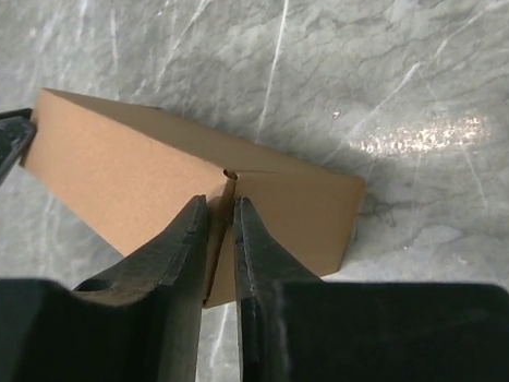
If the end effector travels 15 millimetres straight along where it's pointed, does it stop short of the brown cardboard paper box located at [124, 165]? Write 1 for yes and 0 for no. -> 1
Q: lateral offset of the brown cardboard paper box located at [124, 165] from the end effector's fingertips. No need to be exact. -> 4 centimetres to the left
